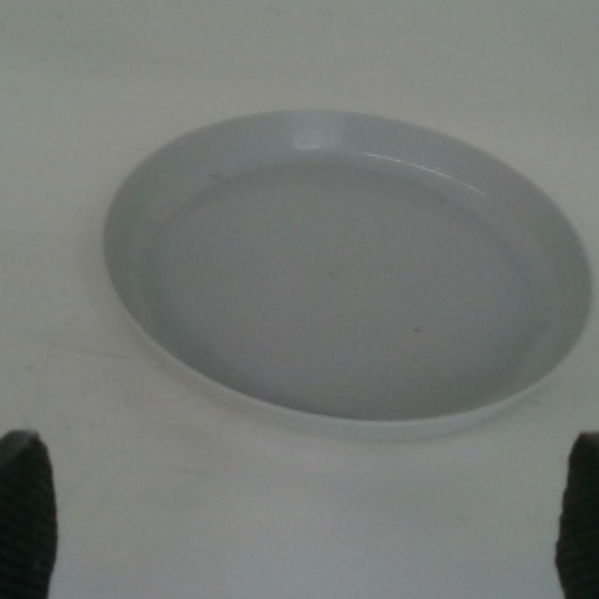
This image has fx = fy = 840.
Operator: How far forward along the tool axis does the grey bowl seen at (348,265) sit relative to the gripper's fingertips? No need to be exact.
Robot: 21 cm
Operator: Do I correct left or right to get aligned with the grey bowl seen at (348,265)?
Robot: right
